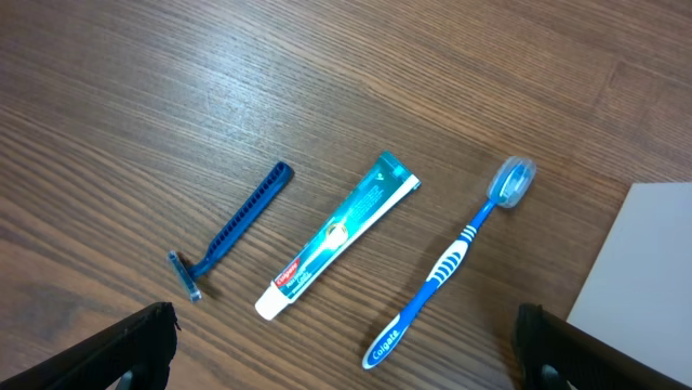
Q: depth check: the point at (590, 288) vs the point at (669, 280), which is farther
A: Of the point at (590, 288) and the point at (669, 280), the one farther from the camera is the point at (590, 288).
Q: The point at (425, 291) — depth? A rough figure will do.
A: The image puts the point at (425, 291) at a depth of 250 millimetres.
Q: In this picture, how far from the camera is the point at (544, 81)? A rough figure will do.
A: The distance between the camera and the point at (544, 81) comes out to 256 millimetres.
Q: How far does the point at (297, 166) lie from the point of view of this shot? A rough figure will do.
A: The camera sees the point at (297, 166) at a depth of 260 millimetres.
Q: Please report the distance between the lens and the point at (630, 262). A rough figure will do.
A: The distance between the lens and the point at (630, 262) is 226 millimetres.
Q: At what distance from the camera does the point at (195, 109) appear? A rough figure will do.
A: From the lens, the point at (195, 109) is about 260 millimetres away.
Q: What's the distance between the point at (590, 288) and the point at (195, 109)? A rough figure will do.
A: The point at (590, 288) and the point at (195, 109) are 316 millimetres apart.
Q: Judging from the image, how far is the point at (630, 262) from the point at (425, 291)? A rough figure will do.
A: The distance from the point at (630, 262) to the point at (425, 291) is 133 millimetres.
